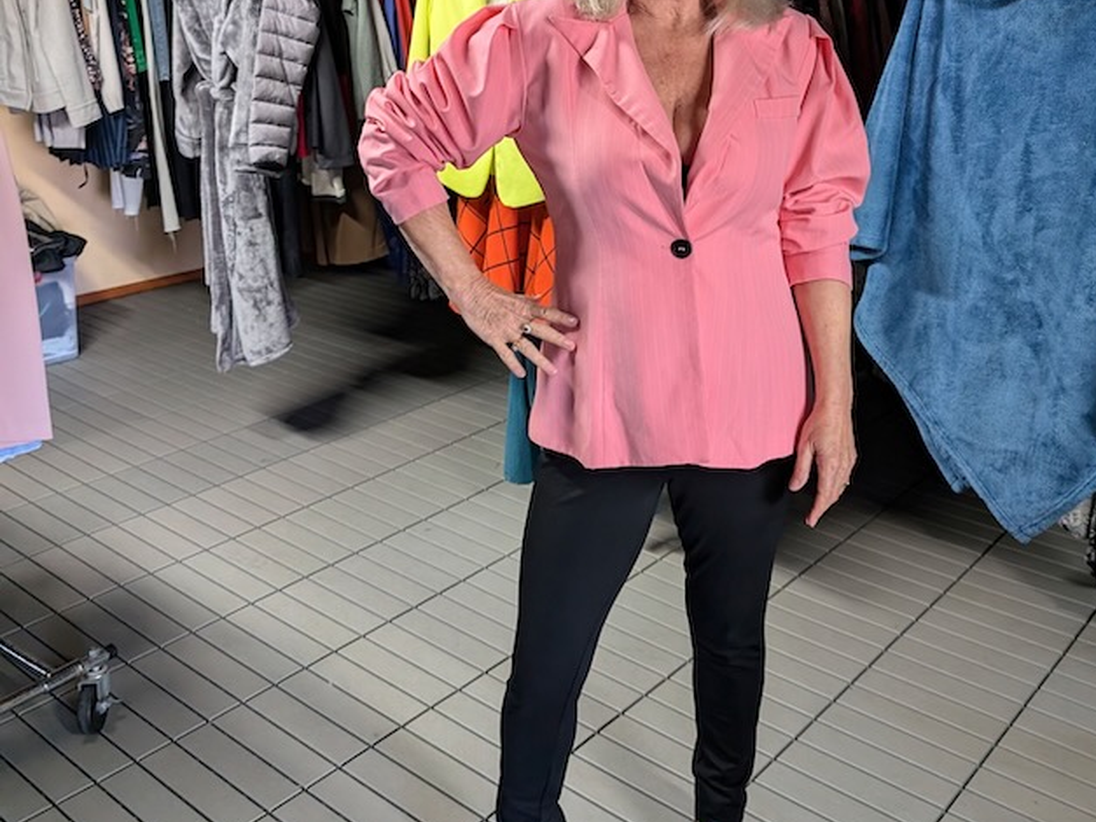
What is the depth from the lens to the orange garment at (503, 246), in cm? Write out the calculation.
Edge pixels: (541, 203), (542, 305)
Real span parallel to the image plane ≈ 24.7 cm
Apparent span = √((542 - 541)² + (305 - 203)²) = 102 px
Focal length ≈ 1160 px
Depth = focal length · real span / apparent span = 1160 · 24.7 / 102 = 280.9 cm
